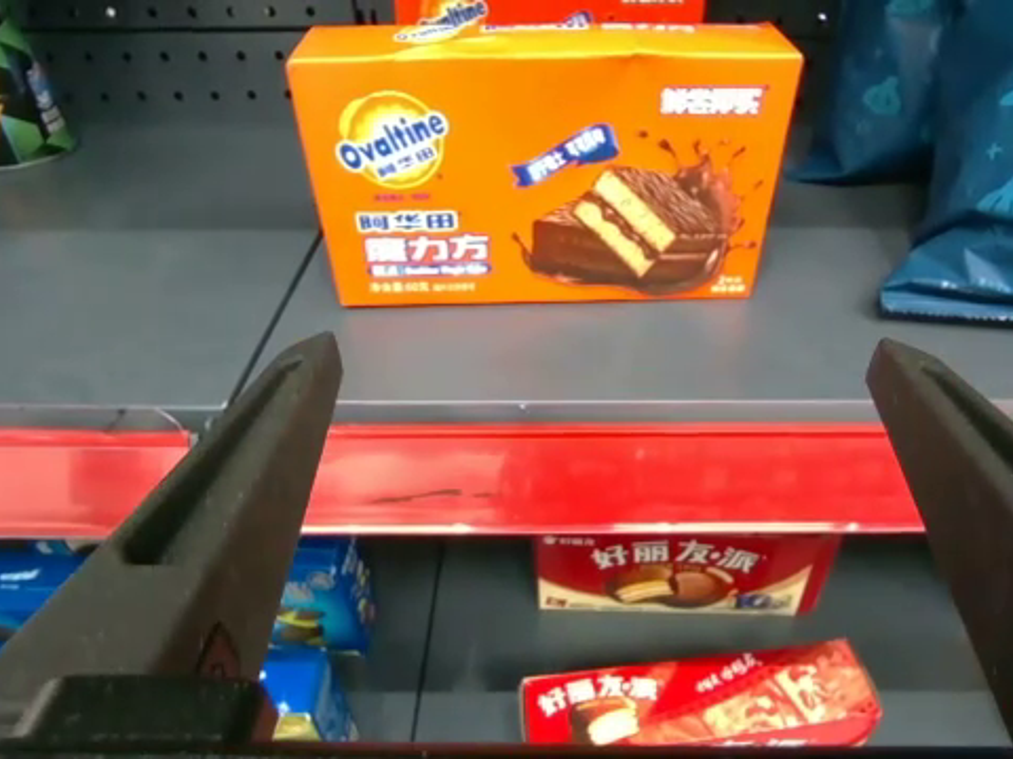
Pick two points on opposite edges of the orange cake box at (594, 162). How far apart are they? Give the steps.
Real span ~ 20.4 cm
Endpoints: (310, 166), (780, 161)
Apparent span = sqrt((780 - 310)**2 + (166 - 161)**2) = 470 px
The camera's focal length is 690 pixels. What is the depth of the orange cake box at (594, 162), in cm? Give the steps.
Depth = focal length * real span / apparent span = 690 * 20.4 / 470 = 29.9 cm
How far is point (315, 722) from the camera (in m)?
0.52
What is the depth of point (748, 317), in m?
0.33
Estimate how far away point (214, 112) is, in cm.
50.2
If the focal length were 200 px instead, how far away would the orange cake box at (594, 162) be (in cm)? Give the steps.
Depth = focal length * real span / apparent span = 200 * 20.4 / 470 = 8.7 cm
